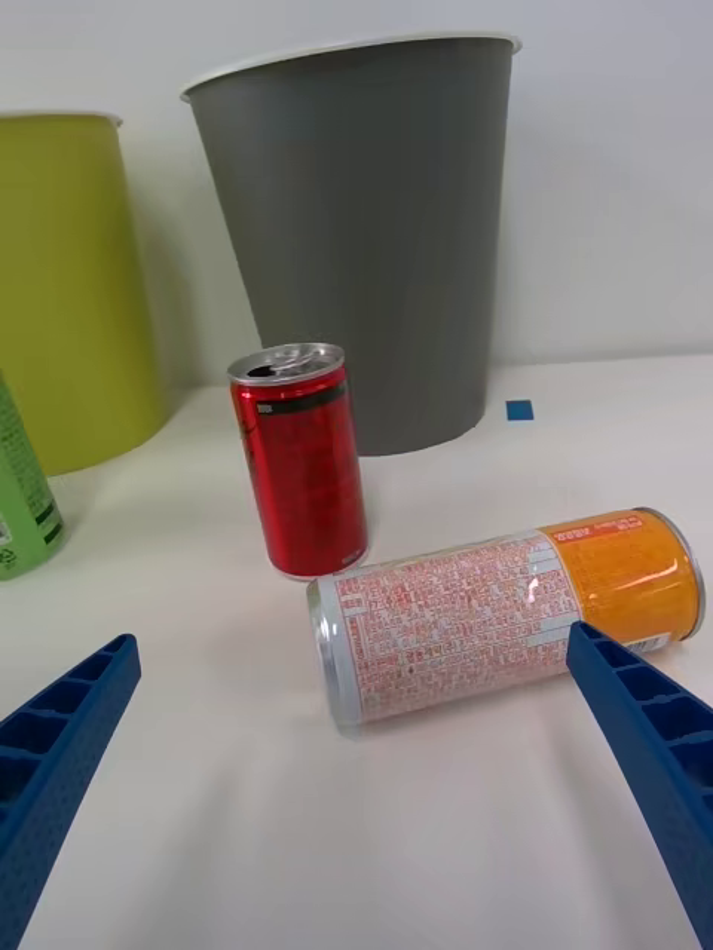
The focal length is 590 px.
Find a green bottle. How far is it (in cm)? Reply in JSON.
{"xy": [30, 526], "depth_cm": 31.6}
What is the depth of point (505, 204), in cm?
46.9
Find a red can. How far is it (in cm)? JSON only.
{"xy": [296, 417], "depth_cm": 24.6}
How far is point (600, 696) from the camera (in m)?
0.126
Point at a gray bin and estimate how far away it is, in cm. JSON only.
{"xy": [379, 202], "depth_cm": 31.9}
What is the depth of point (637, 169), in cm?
44.8
